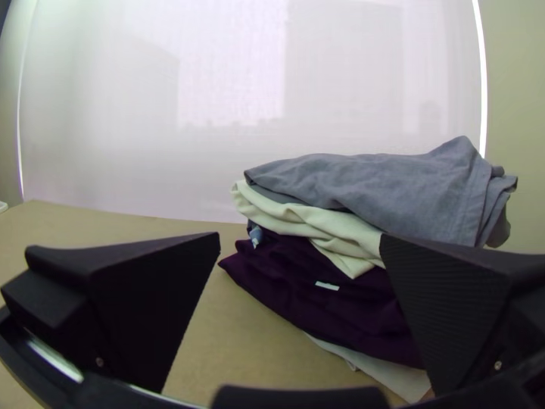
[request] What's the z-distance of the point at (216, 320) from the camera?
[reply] 282 millimeters
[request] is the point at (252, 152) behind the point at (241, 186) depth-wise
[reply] Yes
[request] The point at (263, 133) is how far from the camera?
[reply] 645 millimeters
